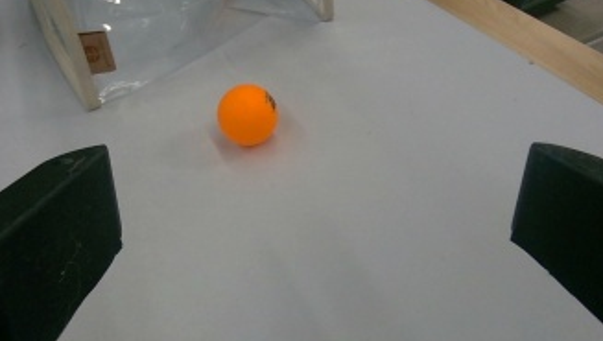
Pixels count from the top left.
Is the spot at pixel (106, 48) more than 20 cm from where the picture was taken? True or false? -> true
